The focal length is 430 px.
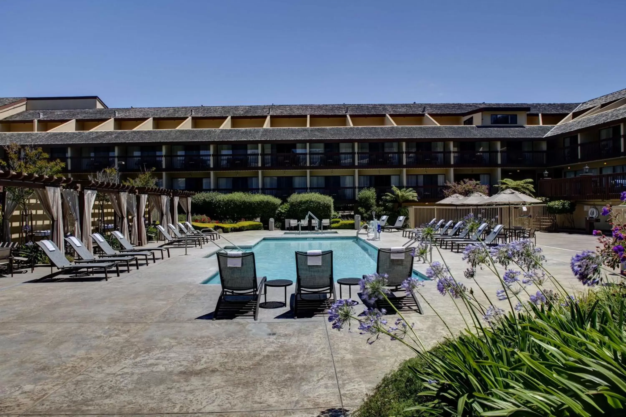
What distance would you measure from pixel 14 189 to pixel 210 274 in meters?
8.22

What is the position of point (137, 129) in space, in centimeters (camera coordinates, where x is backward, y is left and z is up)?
(-3681, 1504, 676)

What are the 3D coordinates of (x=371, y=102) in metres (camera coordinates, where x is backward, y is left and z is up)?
(-45.25, -6.19, 11.14)

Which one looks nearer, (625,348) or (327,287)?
(625,348)

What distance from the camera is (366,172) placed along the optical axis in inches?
1427

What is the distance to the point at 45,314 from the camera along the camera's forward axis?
712cm

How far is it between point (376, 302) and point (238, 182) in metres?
30.7

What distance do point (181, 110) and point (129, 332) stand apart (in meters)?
37.7

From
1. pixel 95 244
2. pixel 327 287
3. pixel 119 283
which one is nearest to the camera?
pixel 327 287

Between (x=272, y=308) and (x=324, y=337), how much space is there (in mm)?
1859

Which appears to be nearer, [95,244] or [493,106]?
[95,244]

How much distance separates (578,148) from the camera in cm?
3073

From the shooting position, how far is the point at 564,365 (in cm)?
213

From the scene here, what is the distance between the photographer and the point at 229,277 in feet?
23.8

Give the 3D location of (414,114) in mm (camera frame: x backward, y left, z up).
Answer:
(-40406, -9538, 8870)

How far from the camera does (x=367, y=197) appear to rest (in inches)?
1251

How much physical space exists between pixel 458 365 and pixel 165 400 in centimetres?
275

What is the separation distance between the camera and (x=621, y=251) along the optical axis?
3311 mm

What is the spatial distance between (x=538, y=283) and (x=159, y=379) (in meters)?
3.79

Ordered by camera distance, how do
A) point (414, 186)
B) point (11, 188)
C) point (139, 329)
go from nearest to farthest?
point (139, 329) < point (11, 188) < point (414, 186)

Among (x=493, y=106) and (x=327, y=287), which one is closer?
(x=327, y=287)

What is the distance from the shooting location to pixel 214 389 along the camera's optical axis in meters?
4.16

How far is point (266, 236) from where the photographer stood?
24.0 meters
